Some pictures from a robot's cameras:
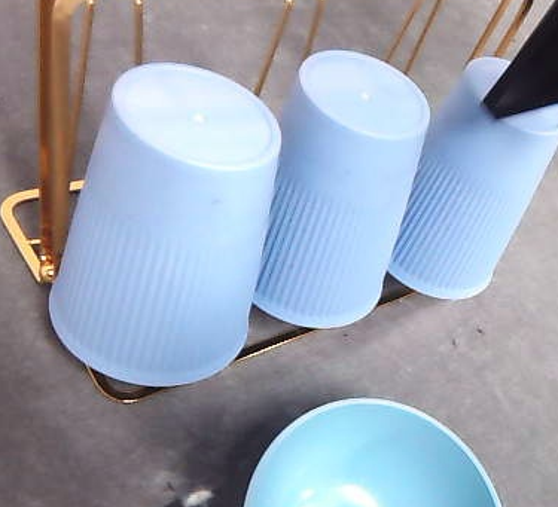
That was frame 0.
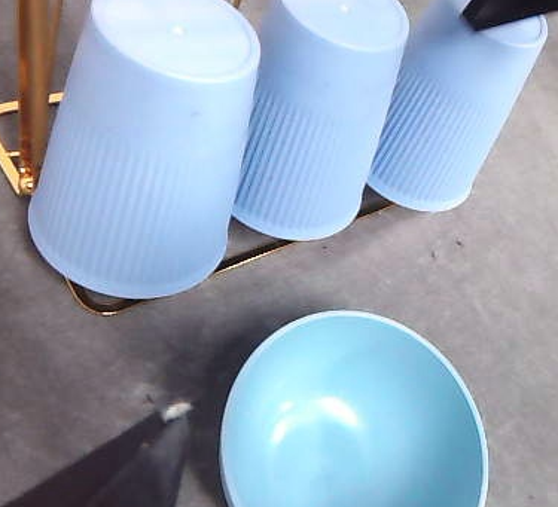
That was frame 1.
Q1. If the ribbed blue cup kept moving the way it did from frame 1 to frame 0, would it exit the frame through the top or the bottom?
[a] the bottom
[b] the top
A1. a

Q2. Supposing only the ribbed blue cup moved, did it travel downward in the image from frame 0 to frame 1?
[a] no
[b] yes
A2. a

